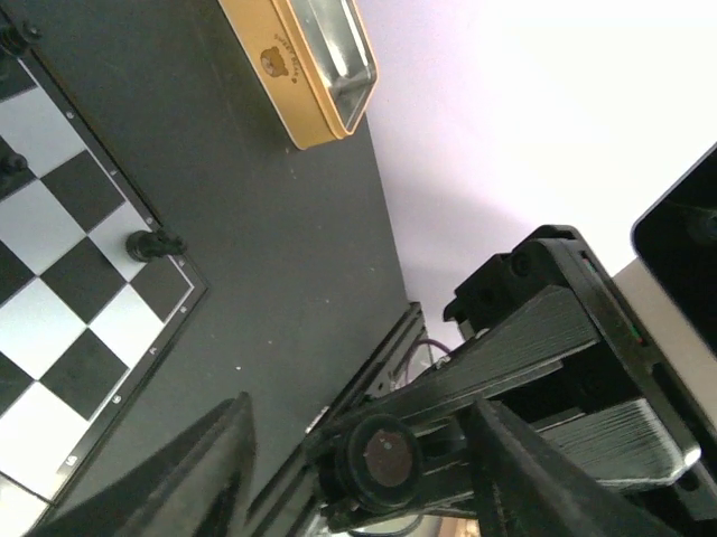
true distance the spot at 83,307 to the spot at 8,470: 7.1 cm.
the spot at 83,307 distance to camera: 20.5 cm.
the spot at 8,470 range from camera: 16.9 cm.
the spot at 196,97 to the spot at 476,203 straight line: 47.3 cm.
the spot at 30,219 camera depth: 18.9 cm.
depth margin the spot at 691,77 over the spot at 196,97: 23.2 cm.
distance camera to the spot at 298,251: 42.2 cm.
